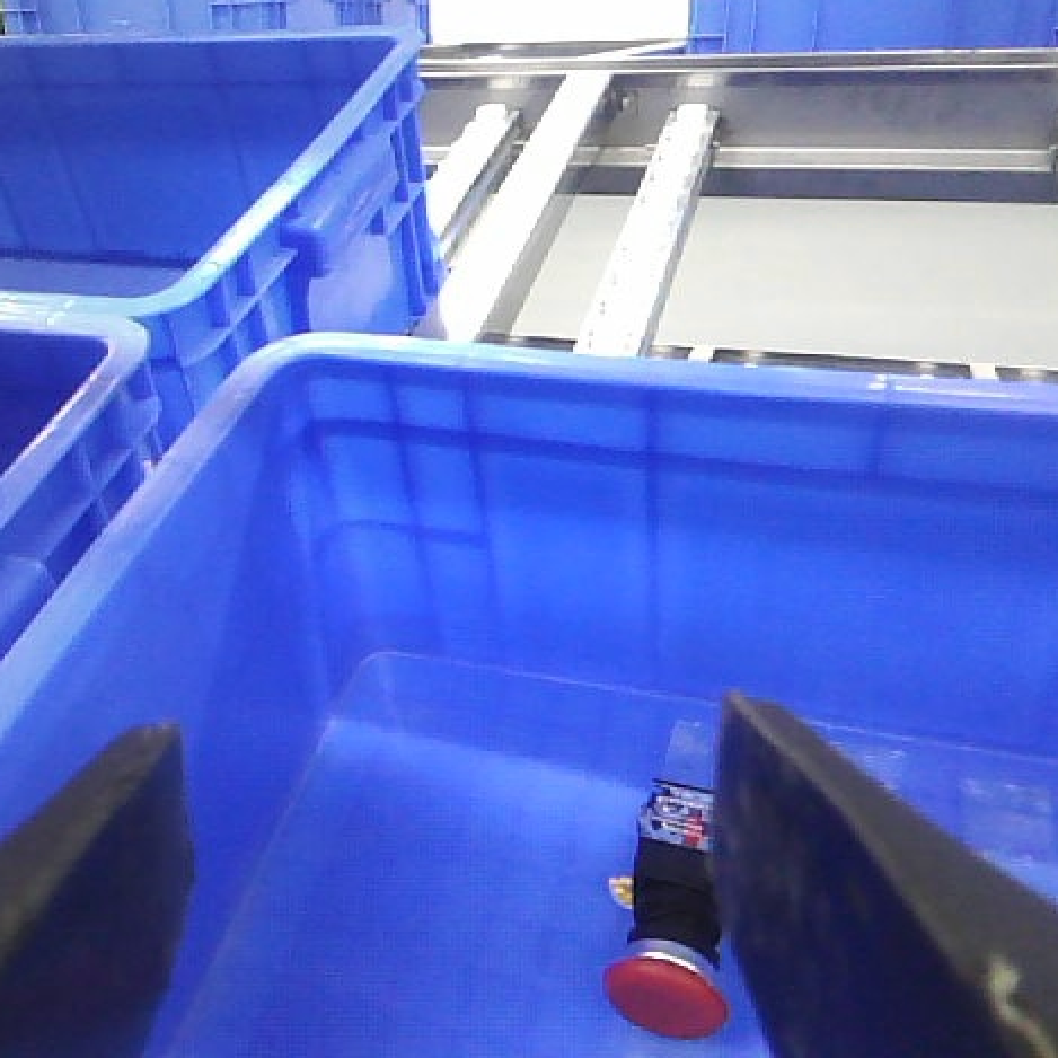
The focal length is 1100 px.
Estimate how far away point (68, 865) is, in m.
0.085
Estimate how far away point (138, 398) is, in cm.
39.8
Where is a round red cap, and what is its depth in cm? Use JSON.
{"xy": [662, 995], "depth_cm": 32.8}
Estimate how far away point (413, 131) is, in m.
0.608
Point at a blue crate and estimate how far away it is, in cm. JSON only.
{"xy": [441, 594], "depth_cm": 43.3}
